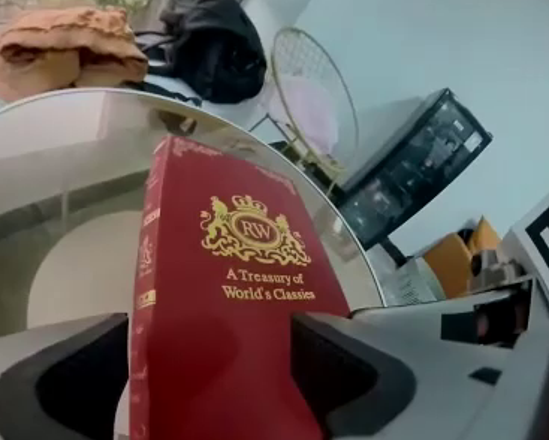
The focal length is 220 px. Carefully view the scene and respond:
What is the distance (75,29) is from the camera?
22.0 centimetres

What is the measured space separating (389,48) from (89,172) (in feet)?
5.928

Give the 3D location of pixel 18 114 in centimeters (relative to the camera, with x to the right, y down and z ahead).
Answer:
(-28.4, -12.1, 13.6)

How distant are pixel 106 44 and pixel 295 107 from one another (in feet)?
1.660

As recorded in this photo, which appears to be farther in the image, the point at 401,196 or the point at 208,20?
the point at 401,196

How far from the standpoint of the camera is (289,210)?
23.8 centimetres

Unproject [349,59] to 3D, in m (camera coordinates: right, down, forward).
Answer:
(0.579, -1.093, 1.398)

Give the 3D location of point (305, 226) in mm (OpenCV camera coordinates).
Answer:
(32, 7, 239)

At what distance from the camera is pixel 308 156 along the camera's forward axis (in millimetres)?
671

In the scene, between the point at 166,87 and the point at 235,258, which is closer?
the point at 235,258

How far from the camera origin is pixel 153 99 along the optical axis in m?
0.323

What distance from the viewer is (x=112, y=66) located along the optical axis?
1.019 ft

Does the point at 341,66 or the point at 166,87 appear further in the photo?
the point at 341,66

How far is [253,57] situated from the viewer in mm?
555

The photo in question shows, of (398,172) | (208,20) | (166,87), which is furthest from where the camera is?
(398,172)

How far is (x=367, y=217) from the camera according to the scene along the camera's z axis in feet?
5.098

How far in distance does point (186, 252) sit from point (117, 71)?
0.441 metres

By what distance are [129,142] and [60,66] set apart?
201 millimetres

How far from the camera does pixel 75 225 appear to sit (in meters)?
0.269

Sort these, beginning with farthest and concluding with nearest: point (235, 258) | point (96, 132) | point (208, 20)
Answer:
1. point (208, 20)
2. point (96, 132)
3. point (235, 258)

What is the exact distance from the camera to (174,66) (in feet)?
1.885

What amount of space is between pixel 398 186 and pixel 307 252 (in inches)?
56.55

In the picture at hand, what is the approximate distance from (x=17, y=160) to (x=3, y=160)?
1.8 centimetres
